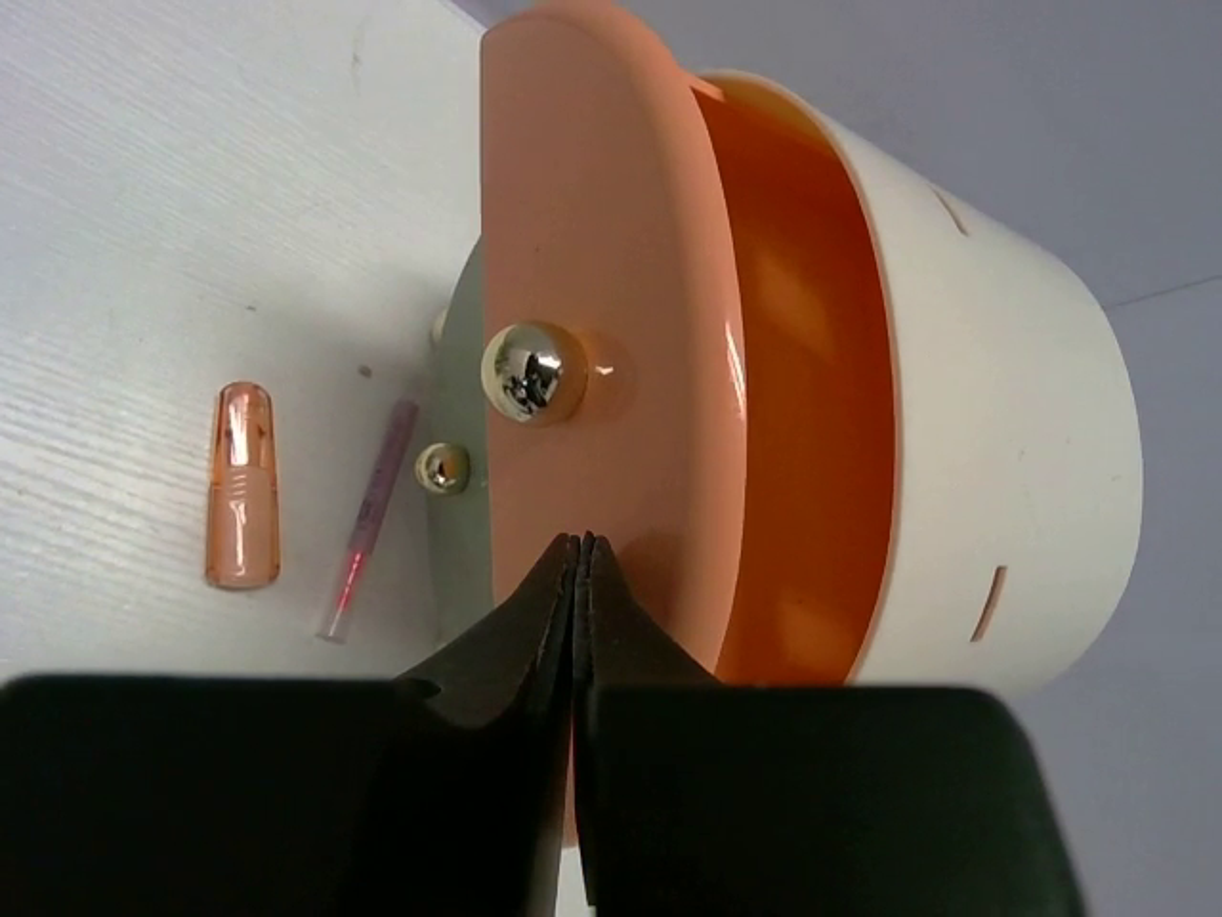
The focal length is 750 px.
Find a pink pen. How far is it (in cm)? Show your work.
Location: (367, 516)
Edges: (330, 638), (410, 399)
Apparent size = sqrt((410 - 330)^2 + (638 - 399)^2) = 252 px
Real size ≈ 11.7 cm
Depth = focal length * real size / apparent size = 750 * 11.7 / 252 = 34.8 cm
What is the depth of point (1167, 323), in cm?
50.9
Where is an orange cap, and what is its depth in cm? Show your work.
Location: (243, 484)
Edges: (242, 383), (242, 589)
Apparent size = 589 - 383 = 206 px
Real size ≈ 8.6 cm
Depth = focal length * real size / apparent size = 750 * 8.6 / 206 = 31.3 cm
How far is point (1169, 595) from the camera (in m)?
0.449
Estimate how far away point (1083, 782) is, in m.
0.446
